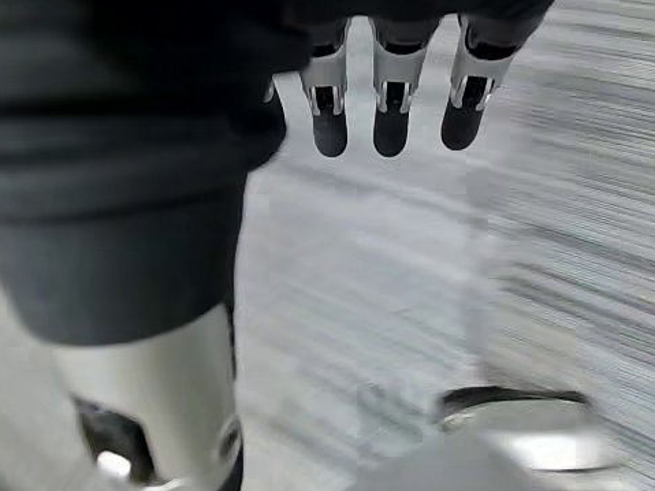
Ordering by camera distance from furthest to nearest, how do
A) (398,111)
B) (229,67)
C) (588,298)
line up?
(588,298), (398,111), (229,67)

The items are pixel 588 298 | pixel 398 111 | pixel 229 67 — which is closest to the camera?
pixel 229 67

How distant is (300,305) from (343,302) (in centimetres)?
7.0

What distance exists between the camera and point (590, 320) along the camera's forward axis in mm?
478

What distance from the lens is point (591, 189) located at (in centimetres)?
49.9

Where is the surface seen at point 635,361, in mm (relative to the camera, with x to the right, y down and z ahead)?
(347, 131, 455)

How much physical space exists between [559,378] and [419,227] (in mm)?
247

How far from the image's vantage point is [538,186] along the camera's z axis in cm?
51.5

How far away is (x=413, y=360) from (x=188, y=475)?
501mm

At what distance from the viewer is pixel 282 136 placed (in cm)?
6.9

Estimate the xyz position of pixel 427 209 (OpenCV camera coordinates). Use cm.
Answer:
(13.8, -4.9, 56.3)

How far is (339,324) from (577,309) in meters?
0.303

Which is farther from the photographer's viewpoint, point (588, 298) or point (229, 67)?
point (588, 298)

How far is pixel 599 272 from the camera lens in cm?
48.3

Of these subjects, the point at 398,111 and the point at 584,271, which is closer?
the point at 398,111

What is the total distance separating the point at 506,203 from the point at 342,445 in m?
0.386

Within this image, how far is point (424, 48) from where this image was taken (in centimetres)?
13.9

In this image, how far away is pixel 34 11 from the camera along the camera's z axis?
4.3cm

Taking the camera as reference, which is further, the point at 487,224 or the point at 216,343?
the point at 487,224

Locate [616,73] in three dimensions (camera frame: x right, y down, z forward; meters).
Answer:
(0.365, -0.218, 0.498)

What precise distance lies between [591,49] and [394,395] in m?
0.518

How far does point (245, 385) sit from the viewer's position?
633 millimetres

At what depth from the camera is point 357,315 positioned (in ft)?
1.913
